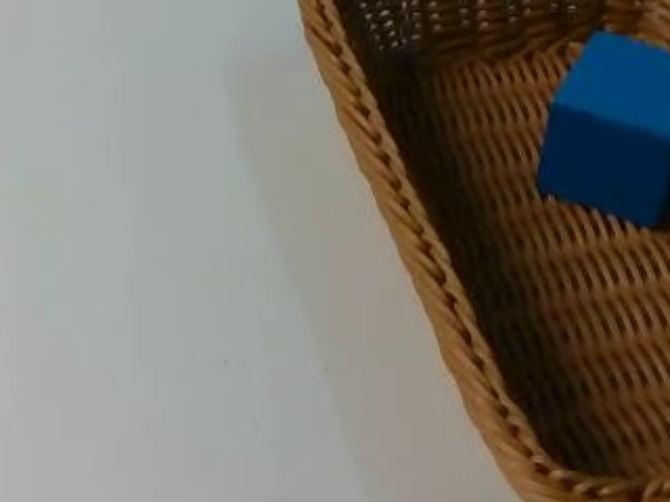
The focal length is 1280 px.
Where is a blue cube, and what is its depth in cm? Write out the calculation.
Location: (622, 126)
Edges: (594, 208), (648, 44)
Size in the image = √((648 - 594)² + (208 - 44)²) = 173 px
Real size ≈ 7.0 cm
Distance = focal length × real size / size in the image = 1280 × 7.0 / 173 = 51.8 cm
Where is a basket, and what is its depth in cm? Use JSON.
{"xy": [633, 226], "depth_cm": 52.9}
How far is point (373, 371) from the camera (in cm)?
49.5
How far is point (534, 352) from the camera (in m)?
0.487
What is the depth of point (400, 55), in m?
0.596
